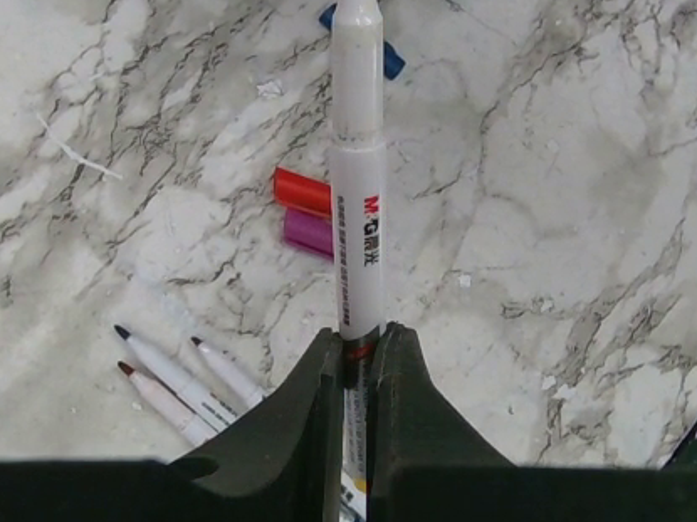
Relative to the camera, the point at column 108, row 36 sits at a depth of 27 cm.
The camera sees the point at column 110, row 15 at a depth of 27 cm.
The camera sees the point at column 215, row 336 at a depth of 28 cm.
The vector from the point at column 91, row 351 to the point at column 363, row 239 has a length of 18 cm.
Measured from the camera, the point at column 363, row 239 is 12 cm away.
